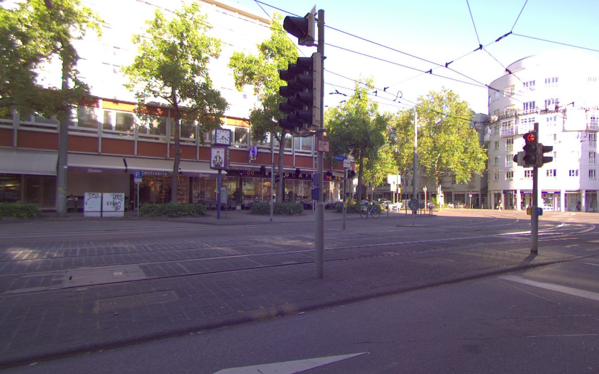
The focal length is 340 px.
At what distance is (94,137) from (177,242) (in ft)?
63.9

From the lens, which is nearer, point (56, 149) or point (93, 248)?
point (93, 248)

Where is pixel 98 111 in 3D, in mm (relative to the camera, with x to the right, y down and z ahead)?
(-14060, -5113, 24624)

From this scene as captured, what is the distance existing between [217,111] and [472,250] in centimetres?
1992

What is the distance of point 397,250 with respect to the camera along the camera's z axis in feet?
27.6

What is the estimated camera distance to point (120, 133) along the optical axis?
25.4 m

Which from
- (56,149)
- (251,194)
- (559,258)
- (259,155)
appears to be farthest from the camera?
(251,194)

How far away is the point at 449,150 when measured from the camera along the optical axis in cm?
5699

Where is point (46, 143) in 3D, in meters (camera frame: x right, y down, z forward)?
(-16.57, -2.77, 23.18)

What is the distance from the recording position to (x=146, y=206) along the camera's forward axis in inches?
861

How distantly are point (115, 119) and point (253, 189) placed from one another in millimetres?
16984

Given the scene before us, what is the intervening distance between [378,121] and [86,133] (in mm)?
21979

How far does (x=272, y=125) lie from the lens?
26.3m

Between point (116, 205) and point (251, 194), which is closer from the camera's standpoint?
point (116, 205)

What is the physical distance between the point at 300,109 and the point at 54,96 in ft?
58.9

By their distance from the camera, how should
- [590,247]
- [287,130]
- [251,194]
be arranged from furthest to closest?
[251,194] → [590,247] → [287,130]

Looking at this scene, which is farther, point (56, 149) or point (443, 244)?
point (56, 149)

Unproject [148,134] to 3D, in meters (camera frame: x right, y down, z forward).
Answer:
(-11.48, -3.85, 26.56)

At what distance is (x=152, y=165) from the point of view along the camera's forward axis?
24447 millimetres

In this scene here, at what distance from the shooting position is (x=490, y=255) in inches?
301

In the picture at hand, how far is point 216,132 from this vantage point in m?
21.2

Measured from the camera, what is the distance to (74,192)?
83.8 feet

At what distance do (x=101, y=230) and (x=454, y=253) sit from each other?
1226 centimetres
